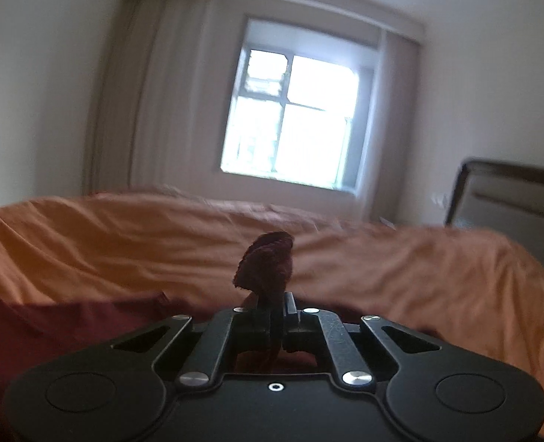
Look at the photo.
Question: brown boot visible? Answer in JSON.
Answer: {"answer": false}

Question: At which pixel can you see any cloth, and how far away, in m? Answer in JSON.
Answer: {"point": [50, 325], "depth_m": 0.20}

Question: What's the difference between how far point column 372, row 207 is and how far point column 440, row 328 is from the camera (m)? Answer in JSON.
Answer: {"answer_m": 2.37}

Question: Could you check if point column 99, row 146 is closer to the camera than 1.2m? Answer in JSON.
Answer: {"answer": false}

